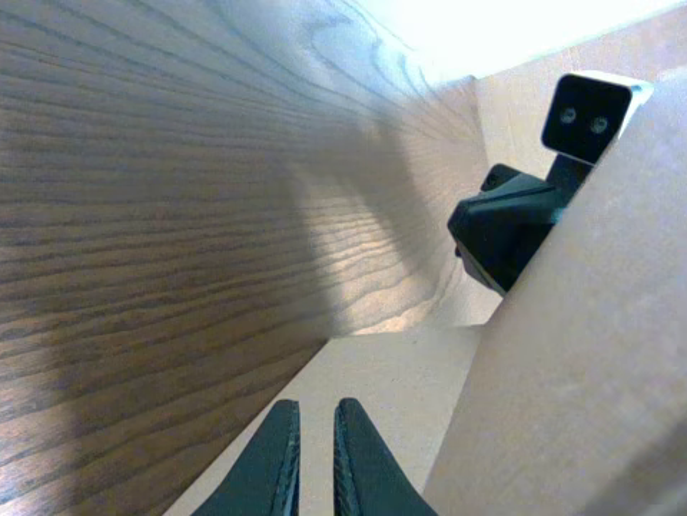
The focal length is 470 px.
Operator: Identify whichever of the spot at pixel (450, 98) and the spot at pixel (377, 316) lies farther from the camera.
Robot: the spot at pixel (450, 98)
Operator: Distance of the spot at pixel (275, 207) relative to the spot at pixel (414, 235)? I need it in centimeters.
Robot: 24.2 centimetres
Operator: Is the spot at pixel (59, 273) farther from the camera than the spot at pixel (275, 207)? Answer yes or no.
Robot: no
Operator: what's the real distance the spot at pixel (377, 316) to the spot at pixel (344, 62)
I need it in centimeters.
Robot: 21.6 centimetres
